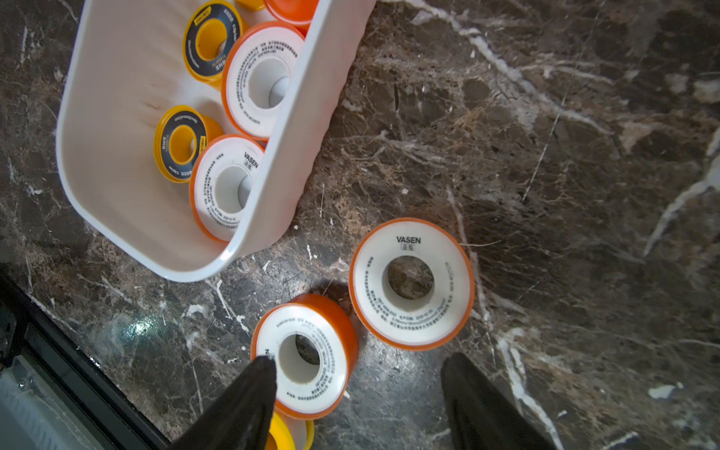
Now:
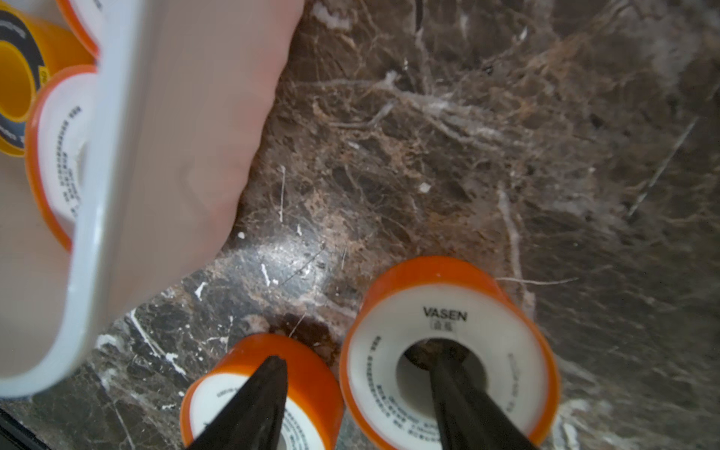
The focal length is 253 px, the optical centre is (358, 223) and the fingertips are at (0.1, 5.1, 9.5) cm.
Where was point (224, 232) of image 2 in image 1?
[288, 220]
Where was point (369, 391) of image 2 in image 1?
[366, 295]
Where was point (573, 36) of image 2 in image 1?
[476, 108]
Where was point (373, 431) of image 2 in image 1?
[369, 325]
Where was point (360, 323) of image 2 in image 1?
[360, 250]
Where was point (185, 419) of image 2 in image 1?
[253, 349]
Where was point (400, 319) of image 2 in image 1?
[384, 245]
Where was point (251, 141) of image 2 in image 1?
[308, 167]
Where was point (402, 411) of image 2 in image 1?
[386, 308]
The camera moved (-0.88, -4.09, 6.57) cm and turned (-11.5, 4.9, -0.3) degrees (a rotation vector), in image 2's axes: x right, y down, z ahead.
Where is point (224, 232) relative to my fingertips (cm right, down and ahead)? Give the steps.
Same point in image 1: (288, 220)
Lens distortion: small
With the camera's turn undone = (288, 220) rotated by (11.5, -4.9, 0.3) degrees = (262, 167)
Parallax in y = 167 - 232 = -65 px
Pixels from centre = 167 - 223 = -56 px
Depth = (focal length × move down - pixels from centre × move ahead) / parallax = (253 × (-4.09) - (-56) × 6.57) / (-65) = (-1034.77 - (-367.92)) / (-65) = -666.85 / (-65) = 10.3 cm
Right of the camera = (x - centre x) × depth / focal length = (224 - 358) × 10.3 / 253 = -5.5 cm
Down from the camera = (y - centre y) × depth / focal length = (232 - 223) × 10.3 / 253 = 0.4 cm
From the fingertips = (right, down, depth) - fingertips = (-5.5, 0.4, 10.3) - (0.1, 5.1, 9.5) = (-5.6, -4.7, 0.8) cm
Between the fingers? no
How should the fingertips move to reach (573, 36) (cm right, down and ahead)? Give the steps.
Same point in image 1: (476, 108)
Lens distortion: small
With the camera's turn undone = (476, 108) rotated by (11.5, -4.9, 0.3) degrees = (464, 46)
Parallax in x = 464 - 573 = -109 px
Pixels from centre = 464 - 358 = 106 px
Depth = (focal length × move right - pixels from centre × move ahead) / parallax = (253 × (-0.88) - 106 × 6.57) / (-109) = (-222.64 - 696.42) / (-109) = -919.06 / (-109) = 8.4 cm
Right of the camera ≈ 7.2 cm
Down from the camera ≈ -5.8 cm
From the fingertips = (right, down, depth) - fingertips = (7.2, -5.8, 8.4) - (0.1, 5.1, 9.5) = (7.1, -10.9, -1.1) cm
Between the fingers? no
